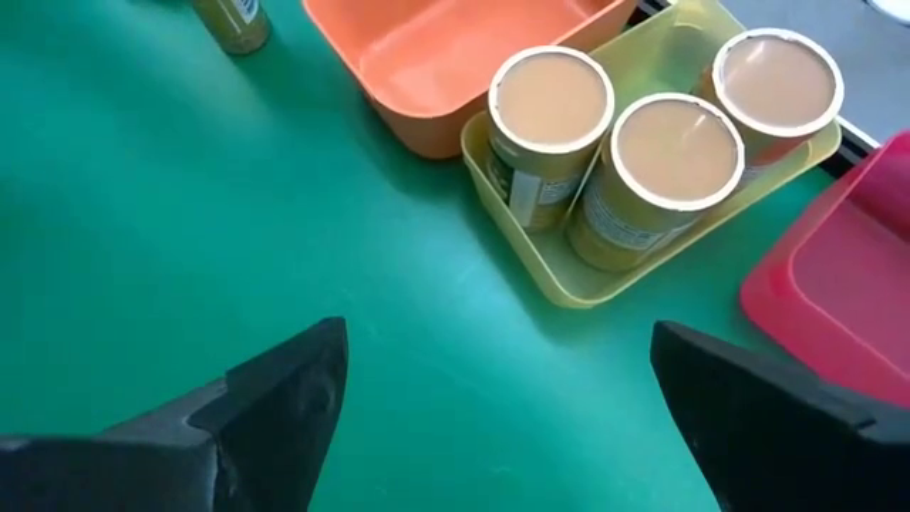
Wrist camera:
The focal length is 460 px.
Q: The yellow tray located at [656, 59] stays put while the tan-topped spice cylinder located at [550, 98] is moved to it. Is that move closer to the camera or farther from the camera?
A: farther
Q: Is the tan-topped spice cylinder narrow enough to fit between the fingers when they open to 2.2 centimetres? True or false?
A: false
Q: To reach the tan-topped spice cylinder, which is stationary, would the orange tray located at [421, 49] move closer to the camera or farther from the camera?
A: closer
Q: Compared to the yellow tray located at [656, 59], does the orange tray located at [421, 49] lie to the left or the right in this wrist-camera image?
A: left
